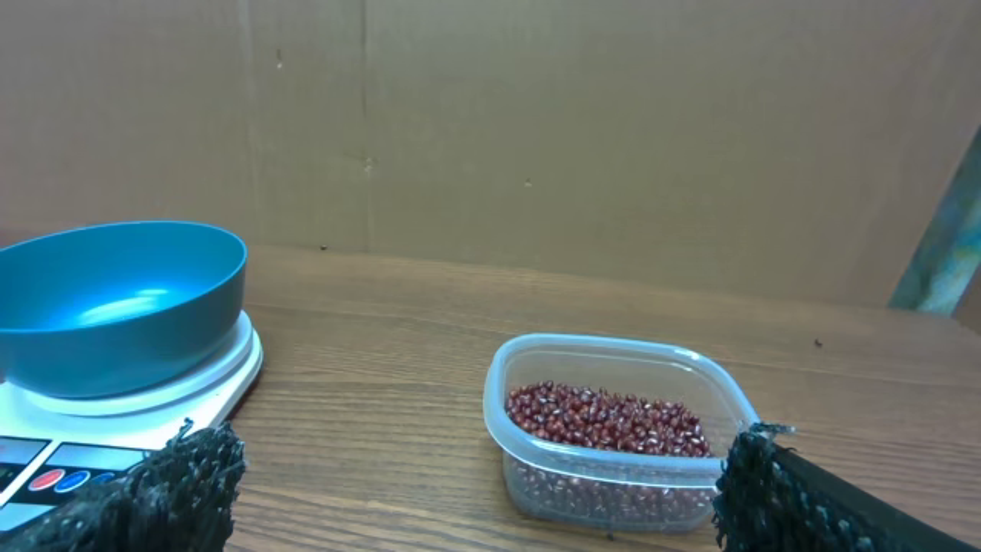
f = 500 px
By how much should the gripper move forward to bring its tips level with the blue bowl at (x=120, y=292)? 281 millimeters
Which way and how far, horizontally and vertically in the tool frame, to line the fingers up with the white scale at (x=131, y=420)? left by 226 millimeters, down by 144 millimeters
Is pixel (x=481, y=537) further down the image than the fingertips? yes
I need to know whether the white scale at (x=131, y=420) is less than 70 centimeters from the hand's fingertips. yes
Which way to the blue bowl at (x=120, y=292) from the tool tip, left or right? left
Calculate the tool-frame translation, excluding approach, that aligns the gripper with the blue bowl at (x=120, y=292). left by 297 millimeters, down by 108 millimeters
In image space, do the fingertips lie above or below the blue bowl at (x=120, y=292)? below
